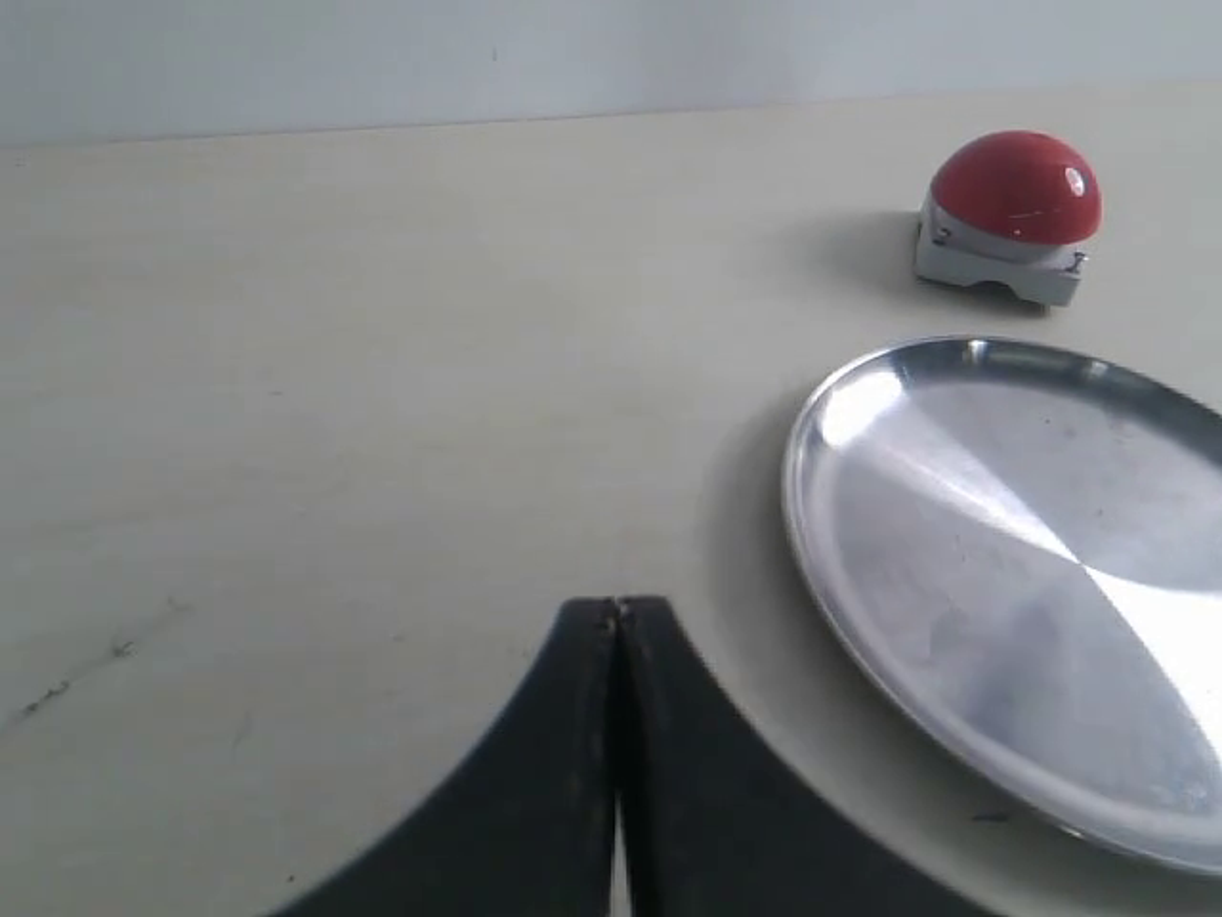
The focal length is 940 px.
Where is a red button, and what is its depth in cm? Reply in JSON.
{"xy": [1014, 188], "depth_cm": 51.1}
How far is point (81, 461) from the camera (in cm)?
37.1
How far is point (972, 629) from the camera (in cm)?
36.2
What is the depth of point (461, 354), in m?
0.44
